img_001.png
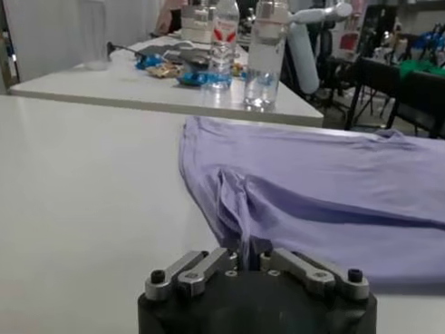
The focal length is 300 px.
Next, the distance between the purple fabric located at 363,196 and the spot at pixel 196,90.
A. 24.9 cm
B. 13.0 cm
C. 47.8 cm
C. 47.8 cm
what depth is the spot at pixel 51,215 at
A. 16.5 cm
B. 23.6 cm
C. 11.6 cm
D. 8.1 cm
B. 23.6 cm
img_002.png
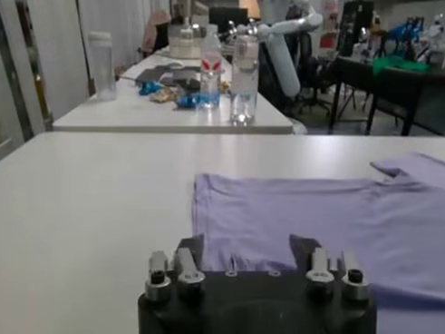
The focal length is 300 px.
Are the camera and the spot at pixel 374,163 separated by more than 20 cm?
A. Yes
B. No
A. Yes
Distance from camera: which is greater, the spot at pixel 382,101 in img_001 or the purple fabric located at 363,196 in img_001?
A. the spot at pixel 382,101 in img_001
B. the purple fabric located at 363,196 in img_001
A. the spot at pixel 382,101 in img_001
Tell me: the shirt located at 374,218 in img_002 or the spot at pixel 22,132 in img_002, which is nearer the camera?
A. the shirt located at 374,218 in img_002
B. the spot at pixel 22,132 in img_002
A. the shirt located at 374,218 in img_002
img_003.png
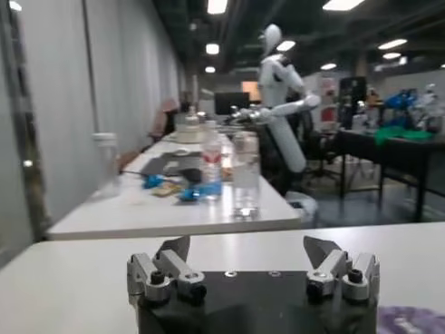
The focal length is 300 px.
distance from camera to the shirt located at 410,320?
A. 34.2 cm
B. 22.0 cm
A. 34.2 cm
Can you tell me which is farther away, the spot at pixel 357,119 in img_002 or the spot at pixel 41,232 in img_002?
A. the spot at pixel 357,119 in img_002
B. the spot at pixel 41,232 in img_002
A. the spot at pixel 357,119 in img_002
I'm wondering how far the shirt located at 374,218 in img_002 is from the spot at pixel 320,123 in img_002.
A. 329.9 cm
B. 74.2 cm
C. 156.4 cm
A. 329.9 cm
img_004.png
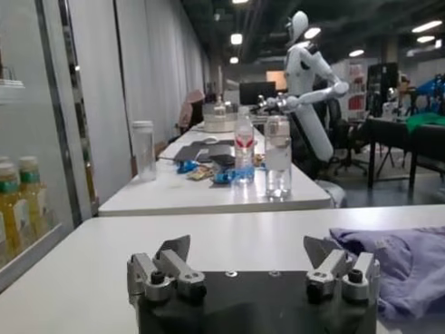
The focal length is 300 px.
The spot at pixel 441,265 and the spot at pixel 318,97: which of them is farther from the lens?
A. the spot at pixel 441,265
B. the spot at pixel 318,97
B. the spot at pixel 318,97
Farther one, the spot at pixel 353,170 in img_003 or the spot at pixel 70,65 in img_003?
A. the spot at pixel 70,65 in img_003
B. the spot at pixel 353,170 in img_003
B. the spot at pixel 353,170 in img_003
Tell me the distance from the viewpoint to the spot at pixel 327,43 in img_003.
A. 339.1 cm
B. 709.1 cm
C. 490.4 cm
B. 709.1 cm
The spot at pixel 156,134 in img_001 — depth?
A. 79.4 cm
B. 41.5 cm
B. 41.5 cm
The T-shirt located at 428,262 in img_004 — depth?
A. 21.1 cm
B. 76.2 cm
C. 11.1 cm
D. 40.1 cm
D. 40.1 cm
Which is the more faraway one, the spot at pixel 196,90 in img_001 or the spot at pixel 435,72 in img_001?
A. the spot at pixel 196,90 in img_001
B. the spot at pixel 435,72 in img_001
B. the spot at pixel 435,72 in img_001
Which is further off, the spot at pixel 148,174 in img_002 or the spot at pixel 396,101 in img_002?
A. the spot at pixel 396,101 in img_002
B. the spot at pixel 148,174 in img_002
A. the spot at pixel 396,101 in img_002
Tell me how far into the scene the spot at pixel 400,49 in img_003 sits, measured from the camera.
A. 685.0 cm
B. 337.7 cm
A. 685.0 cm
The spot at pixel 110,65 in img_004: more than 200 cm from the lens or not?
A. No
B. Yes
B. Yes
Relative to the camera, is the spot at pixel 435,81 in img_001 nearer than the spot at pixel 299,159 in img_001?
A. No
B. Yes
A. No
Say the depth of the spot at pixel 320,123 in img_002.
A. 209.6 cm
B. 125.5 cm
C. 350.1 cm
C. 350.1 cm
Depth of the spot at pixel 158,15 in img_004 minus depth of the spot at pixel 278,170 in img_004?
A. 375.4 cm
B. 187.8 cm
A. 375.4 cm
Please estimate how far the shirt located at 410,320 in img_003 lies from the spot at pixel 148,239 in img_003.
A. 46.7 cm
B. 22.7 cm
A. 46.7 cm
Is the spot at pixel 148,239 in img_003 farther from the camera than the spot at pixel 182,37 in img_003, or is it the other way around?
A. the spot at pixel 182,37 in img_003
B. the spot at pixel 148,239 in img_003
A. the spot at pixel 182,37 in img_003
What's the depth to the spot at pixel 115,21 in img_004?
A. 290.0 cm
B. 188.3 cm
A. 290.0 cm
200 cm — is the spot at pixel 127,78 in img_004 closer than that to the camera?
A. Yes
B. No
B. No
